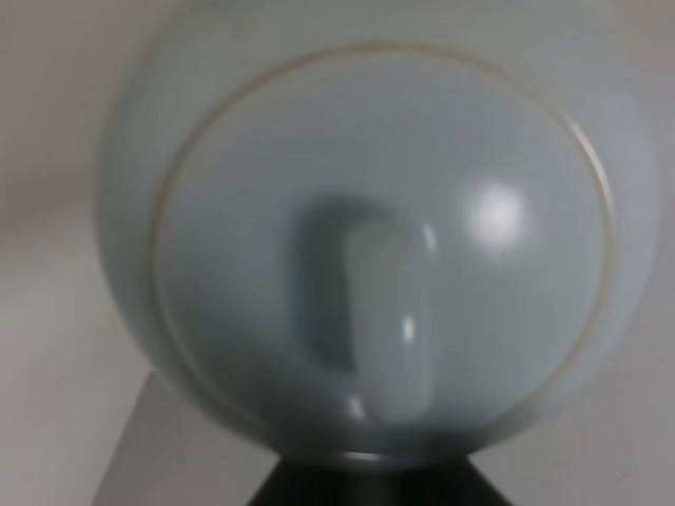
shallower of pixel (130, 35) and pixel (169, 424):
Pixel (130, 35).
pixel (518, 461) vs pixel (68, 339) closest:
Pixel (68, 339).
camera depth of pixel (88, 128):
19.1 cm.
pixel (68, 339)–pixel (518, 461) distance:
20.3 cm.
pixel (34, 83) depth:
16.4 cm.
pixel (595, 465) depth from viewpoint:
28.8 cm.
